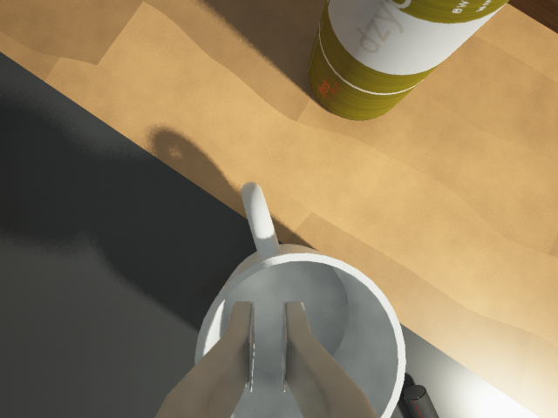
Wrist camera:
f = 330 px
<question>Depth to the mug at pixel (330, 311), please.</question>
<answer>20.3 centimetres</answer>
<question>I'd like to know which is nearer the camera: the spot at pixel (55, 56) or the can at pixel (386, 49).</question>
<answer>the can at pixel (386, 49)</answer>
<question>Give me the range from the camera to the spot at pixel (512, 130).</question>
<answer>22.1 centimetres</answer>
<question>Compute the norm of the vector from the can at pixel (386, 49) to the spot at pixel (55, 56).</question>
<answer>20.4 centimetres</answer>
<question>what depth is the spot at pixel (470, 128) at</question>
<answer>21.9 centimetres</answer>
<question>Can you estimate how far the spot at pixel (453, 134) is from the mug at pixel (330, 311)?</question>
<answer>14.3 centimetres</answer>
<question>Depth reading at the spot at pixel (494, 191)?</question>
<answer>21.8 centimetres</answer>
